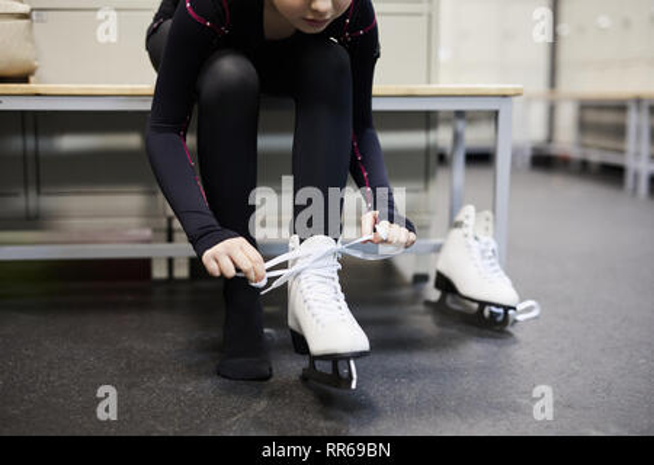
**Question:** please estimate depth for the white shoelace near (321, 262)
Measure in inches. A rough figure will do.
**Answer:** 71 inches

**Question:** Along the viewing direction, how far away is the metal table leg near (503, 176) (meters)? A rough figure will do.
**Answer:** 2.31 meters

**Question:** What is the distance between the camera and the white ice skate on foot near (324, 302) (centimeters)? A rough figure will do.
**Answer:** 178 centimeters

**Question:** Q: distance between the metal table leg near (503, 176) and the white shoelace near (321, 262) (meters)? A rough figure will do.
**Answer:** 0.66 meters

